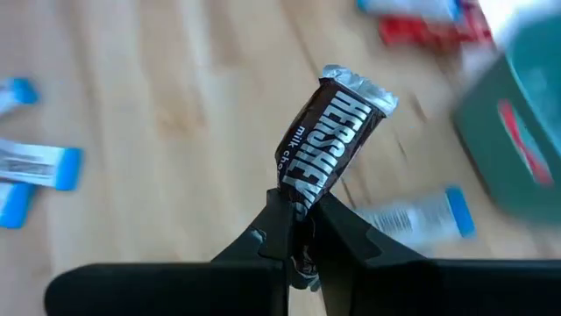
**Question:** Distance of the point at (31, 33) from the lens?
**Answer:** Around 25.7 cm.

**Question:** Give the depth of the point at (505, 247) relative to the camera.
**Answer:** 20.9 cm, roughly.

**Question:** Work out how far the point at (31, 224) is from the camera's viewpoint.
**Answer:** It's 20.9 cm away.

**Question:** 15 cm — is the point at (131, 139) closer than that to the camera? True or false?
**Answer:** False.

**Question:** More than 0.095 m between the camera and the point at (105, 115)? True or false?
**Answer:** True.

